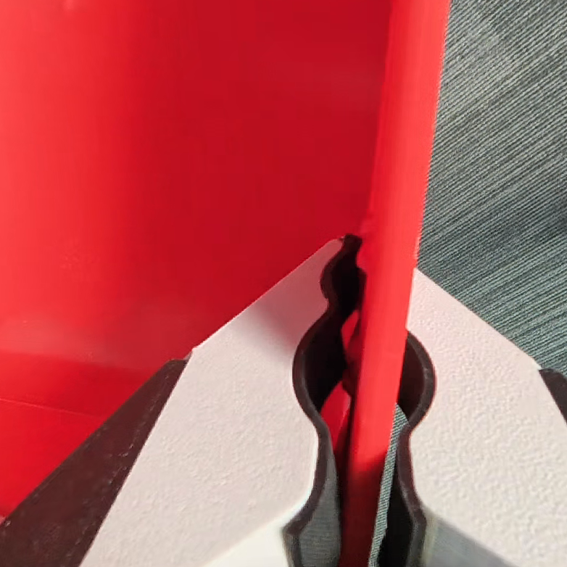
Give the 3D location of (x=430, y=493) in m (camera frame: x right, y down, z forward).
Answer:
(0.019, 0.027, 0.071)

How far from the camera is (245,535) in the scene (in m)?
0.069

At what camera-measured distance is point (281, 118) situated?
0.576 feet

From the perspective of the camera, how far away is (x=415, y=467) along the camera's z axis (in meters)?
0.075

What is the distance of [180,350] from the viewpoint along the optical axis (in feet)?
0.654

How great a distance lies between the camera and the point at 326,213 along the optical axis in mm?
176

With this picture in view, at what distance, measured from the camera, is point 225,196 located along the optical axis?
0.607ft

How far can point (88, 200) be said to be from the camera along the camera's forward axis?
0.199 m

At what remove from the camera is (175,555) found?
0.068 meters

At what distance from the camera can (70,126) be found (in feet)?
0.641
